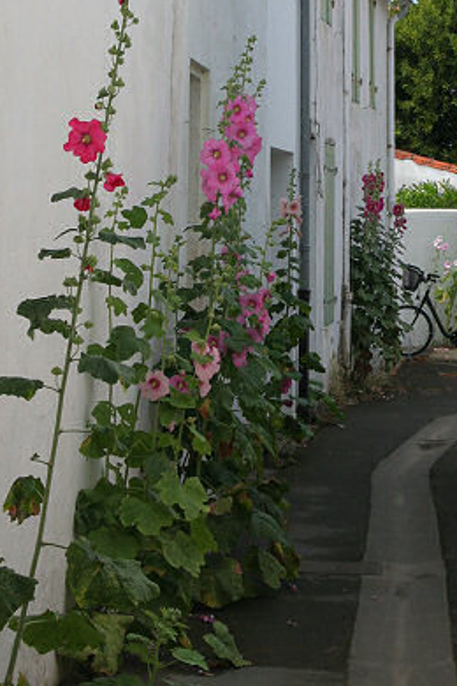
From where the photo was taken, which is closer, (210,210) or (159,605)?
(159,605)

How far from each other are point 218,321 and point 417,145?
98.9ft

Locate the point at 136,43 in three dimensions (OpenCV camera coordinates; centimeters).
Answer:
(-40, -129, 711)

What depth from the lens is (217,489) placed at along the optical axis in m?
7.60

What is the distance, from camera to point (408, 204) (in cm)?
2930

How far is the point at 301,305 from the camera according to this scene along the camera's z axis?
10.6 meters

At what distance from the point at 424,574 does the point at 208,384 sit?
2.32 meters

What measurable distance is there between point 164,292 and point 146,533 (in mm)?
1830

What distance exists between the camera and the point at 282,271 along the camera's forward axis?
10.1 metres

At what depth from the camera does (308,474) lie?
1187 centimetres

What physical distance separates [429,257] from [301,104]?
38.9ft

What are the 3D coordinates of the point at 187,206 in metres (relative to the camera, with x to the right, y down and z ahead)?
(-0.23, -0.75, 9.09)

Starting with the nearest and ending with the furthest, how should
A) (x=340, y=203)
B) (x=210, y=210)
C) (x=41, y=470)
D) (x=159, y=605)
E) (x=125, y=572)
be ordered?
(x=125, y=572), (x=41, y=470), (x=159, y=605), (x=210, y=210), (x=340, y=203)

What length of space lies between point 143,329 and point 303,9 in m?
8.71

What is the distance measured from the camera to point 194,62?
923cm

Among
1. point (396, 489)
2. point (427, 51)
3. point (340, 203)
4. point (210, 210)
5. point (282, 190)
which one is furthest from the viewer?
point (427, 51)

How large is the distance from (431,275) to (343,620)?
16.5 m

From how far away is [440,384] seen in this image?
760 inches

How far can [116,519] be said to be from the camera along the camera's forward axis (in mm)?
6036

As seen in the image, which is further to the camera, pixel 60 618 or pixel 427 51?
pixel 427 51

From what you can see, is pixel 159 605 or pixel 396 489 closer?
pixel 159 605

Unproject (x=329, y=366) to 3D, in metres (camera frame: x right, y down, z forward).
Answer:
(1.01, 0.24, 16.54)

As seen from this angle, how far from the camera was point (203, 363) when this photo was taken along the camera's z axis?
6672mm
